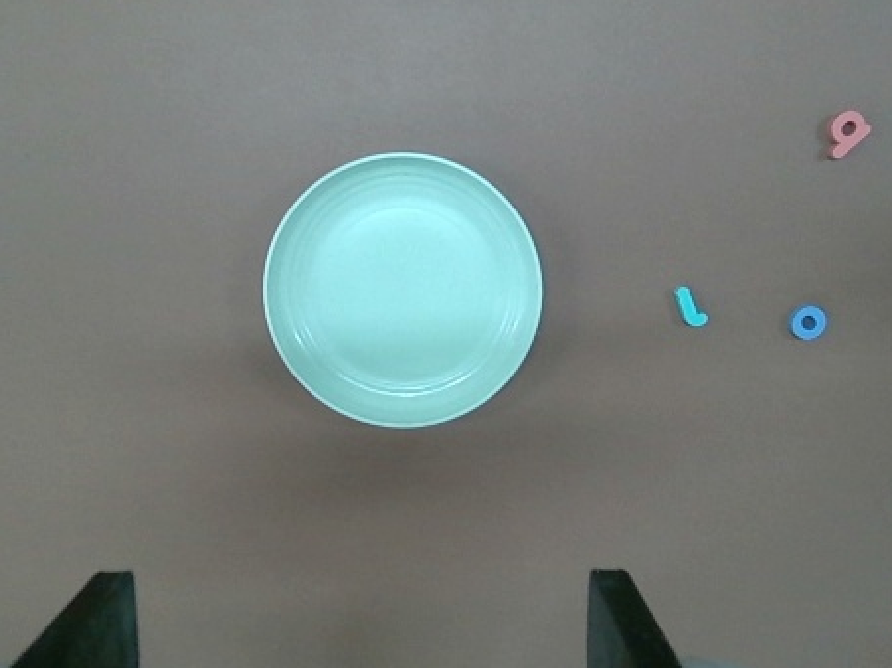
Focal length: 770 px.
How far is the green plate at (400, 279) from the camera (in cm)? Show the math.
Real size ≈ 19.6 cm
Edge pixels: (305, 192), (499, 386)
Apparent size = √((499 - 305)² + (386 - 192)²) = 274 px
Depth = focal length · real size / apparent size = 770 · 19.6 / 274 = 55.1 cm
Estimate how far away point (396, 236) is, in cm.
55.8
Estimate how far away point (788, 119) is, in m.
0.545
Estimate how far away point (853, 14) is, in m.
0.532
